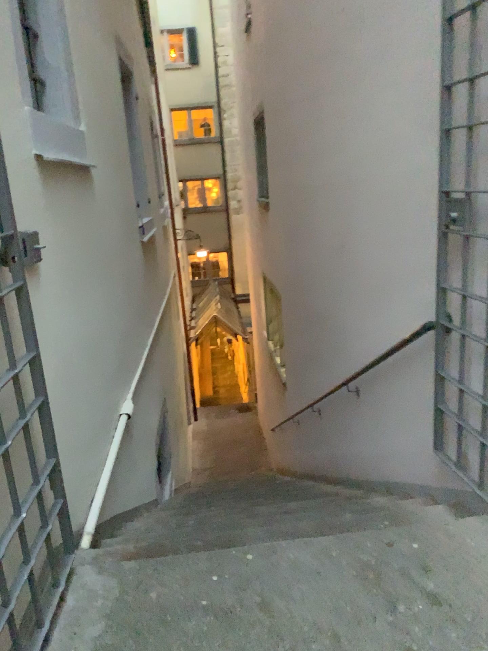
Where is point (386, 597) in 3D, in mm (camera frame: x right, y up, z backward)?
(437, -850, -1623)

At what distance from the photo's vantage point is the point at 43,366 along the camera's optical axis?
2.00 metres

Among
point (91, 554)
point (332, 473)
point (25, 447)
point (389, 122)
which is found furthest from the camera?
point (332, 473)

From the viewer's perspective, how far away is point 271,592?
1.68 meters

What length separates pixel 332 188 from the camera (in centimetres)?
388

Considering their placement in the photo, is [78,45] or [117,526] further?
[78,45]

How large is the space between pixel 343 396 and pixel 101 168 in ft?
8.16

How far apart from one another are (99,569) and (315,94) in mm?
3521

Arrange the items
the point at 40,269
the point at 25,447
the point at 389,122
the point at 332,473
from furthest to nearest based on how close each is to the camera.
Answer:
1. the point at 332,473
2. the point at 389,122
3. the point at 40,269
4. the point at 25,447

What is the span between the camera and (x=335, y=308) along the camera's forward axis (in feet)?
13.8

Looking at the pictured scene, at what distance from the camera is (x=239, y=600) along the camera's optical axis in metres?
1.66

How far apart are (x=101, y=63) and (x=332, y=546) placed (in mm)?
3499

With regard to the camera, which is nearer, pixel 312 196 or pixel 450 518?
pixel 450 518

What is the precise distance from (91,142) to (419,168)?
6.55 ft

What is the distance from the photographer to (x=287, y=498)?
10.6 ft

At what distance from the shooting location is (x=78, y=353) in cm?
253

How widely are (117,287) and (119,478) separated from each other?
1.32 meters

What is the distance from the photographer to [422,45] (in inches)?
87.6

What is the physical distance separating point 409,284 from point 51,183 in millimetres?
1748

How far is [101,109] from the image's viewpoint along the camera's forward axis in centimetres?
366

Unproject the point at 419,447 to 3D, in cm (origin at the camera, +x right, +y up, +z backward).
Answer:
(91, -67, -276)

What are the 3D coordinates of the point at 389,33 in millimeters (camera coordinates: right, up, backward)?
(710, 1386, -2592)
